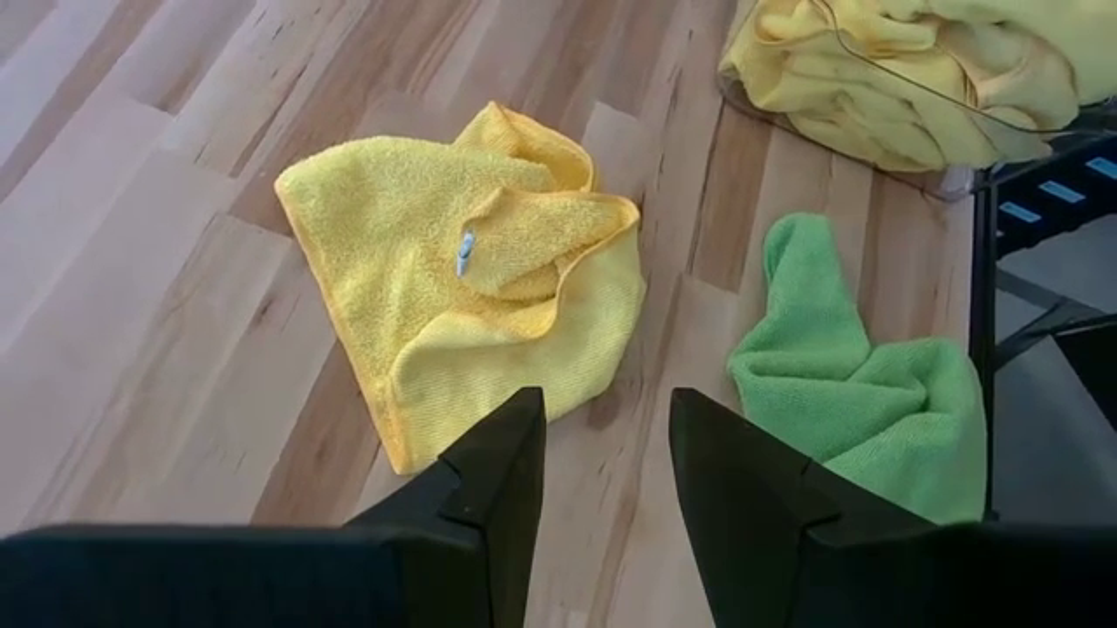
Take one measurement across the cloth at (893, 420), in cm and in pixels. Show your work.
Actual size ≈ 17.9 cm
Edge pixels: (768, 301), (982, 506)
Apparent size = √((982 − 768)² + (506 − 301)²) = 296 px
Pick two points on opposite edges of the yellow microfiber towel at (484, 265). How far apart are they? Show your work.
Actual size ≈ 17.8 cm
Edge pixels: (337, 327), (632, 204)
Apparent size = √((632 − 337)² + (327 − 204)²) = 320 px
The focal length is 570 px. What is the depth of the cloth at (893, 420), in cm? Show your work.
Depth = focal length × actual size / apparent size = 570 × 17.9 / 296 = 34.5 cm
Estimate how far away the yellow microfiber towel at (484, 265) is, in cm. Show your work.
Depth = focal length × actual size / apparent size = 570 × 17.8 / 320 = 31.7 cm
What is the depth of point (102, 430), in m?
0.27
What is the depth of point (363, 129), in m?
0.35
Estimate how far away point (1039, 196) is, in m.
0.59
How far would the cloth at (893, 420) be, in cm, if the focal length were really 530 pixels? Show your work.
Depth = focal length × actual size / apparent size = 530 × 17.9 / 296 = 32.1 cm
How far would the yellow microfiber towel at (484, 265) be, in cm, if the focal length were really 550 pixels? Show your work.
Depth = focal length × actual size / apparent size = 550 × 17.8 / 320 = 30.6 cm
